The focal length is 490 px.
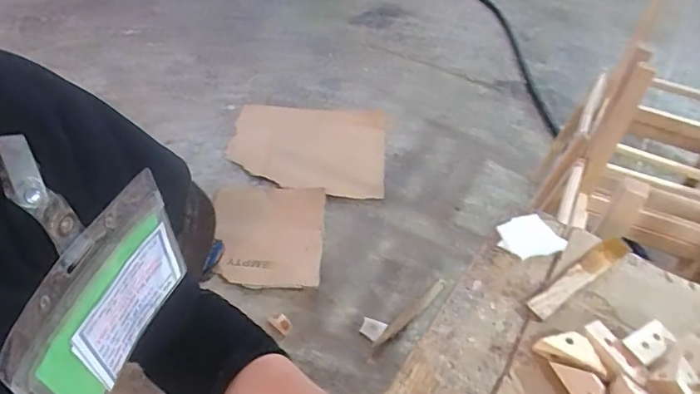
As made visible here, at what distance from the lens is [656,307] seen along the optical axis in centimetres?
72.9

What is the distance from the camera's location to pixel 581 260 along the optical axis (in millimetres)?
753

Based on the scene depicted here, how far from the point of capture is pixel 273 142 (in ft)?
7.076

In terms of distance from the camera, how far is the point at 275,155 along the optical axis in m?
2.084

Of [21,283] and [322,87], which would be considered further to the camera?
[322,87]

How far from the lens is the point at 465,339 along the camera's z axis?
654 mm

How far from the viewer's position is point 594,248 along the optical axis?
2.526 feet

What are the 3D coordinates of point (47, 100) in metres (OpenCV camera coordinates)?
(-0.122, -0.039, 0.196)

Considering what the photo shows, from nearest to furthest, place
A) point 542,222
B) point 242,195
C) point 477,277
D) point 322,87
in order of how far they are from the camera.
point 477,277 < point 542,222 < point 242,195 < point 322,87

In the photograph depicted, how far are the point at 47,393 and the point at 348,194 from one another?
1774mm

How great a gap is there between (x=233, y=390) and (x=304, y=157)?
5.805 feet

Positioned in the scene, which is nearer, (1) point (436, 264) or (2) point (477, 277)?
(2) point (477, 277)

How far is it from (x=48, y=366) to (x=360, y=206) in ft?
5.693

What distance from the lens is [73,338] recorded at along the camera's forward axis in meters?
0.204

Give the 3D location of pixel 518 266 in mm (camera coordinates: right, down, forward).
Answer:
(253, 104, 734)

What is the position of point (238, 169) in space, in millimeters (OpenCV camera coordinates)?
(-472, -114, 2057)

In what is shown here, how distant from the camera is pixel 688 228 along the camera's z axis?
1369mm

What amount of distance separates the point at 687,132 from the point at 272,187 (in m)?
1.583

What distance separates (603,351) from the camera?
0.610 meters

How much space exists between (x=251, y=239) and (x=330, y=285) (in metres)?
0.412

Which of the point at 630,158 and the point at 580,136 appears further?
the point at 580,136

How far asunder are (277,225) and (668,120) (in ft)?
4.978

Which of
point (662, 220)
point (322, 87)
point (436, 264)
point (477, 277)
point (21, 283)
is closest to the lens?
point (21, 283)
